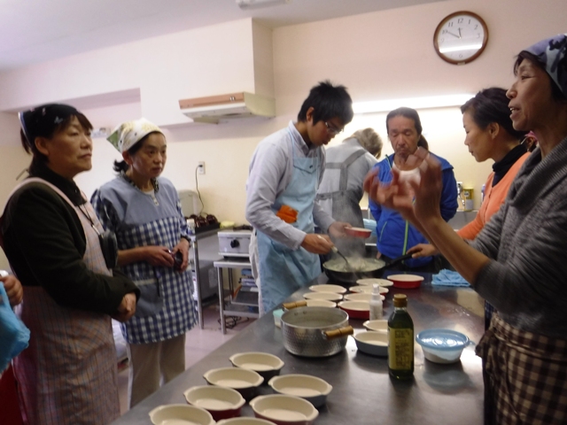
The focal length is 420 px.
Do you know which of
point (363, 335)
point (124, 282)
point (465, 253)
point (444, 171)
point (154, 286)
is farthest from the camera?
point (444, 171)

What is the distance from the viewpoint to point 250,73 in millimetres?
3717

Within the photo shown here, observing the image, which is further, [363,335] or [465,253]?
[363,335]

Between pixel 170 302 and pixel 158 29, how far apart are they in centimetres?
297

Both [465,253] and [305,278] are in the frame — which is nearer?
[465,253]

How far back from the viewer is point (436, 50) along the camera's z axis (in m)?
3.44

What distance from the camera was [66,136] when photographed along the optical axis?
57.0 inches

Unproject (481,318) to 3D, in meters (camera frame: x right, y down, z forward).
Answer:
(0.69, 0.37, 1.48)

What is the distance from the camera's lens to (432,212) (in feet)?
3.04

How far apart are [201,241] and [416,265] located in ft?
7.52

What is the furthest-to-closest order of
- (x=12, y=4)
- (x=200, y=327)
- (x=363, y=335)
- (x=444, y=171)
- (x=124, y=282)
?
(x=200, y=327), (x=12, y=4), (x=444, y=171), (x=124, y=282), (x=363, y=335)

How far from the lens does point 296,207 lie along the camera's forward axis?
6.68 feet

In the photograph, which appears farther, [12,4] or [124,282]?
[12,4]

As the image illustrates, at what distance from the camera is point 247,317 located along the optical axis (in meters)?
3.93

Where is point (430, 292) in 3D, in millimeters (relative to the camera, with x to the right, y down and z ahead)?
(608, 333, 1762)

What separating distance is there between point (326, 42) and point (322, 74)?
283 mm

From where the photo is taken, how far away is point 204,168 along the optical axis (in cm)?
434

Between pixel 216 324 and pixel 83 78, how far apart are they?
2.97 metres

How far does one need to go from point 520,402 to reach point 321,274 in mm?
1242

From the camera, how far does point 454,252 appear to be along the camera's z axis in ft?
3.05

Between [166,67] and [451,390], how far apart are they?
12.7 ft

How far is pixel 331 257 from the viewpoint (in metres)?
2.41

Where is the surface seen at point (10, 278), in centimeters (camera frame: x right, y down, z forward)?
(-83, 20, 129)
